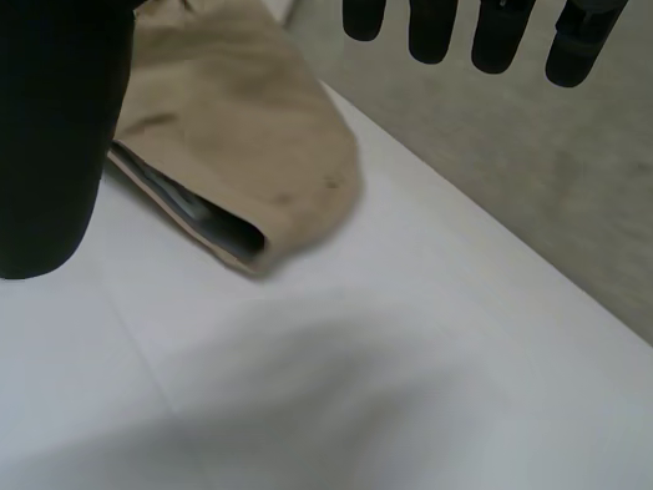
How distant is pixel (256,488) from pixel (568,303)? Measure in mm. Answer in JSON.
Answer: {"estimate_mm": 440}
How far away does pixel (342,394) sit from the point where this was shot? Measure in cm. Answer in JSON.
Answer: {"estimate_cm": 23.8}
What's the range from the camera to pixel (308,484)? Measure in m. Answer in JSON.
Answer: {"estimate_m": 0.191}
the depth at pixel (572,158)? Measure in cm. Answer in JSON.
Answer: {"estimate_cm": 59.3}
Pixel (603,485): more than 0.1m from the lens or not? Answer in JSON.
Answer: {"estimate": true}
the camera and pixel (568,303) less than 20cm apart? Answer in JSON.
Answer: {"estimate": false}
